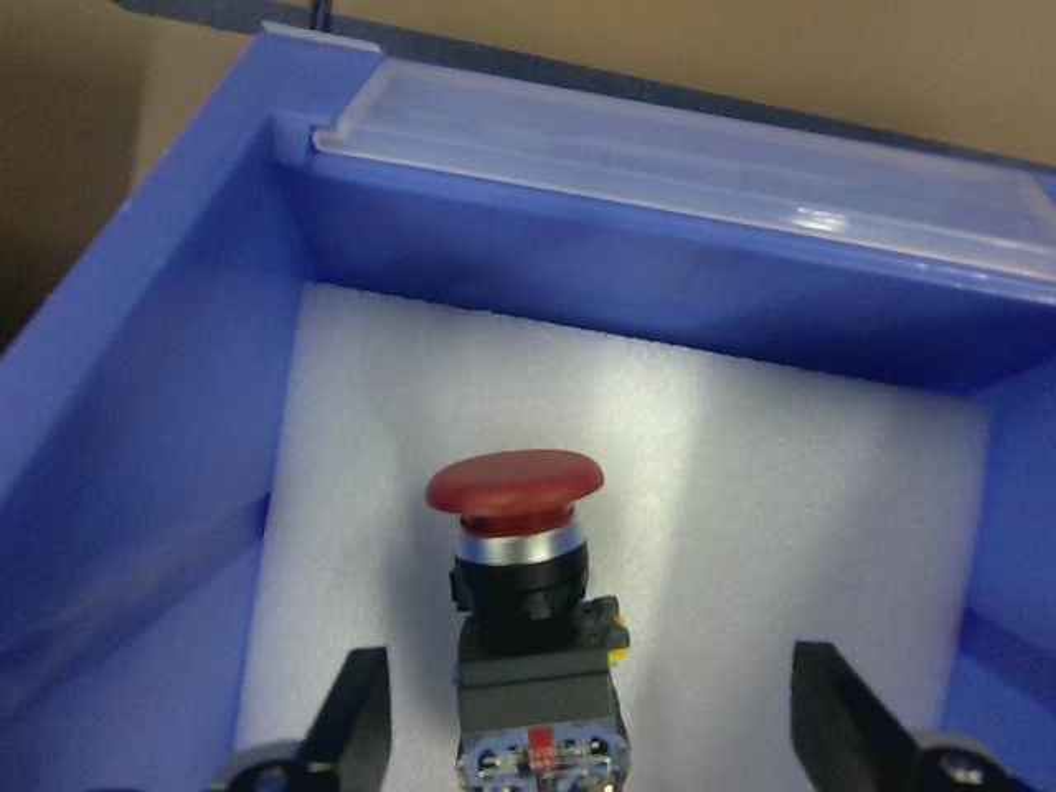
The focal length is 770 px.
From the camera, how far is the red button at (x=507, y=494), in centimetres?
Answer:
15.6cm
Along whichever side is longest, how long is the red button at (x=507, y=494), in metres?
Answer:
0.037m
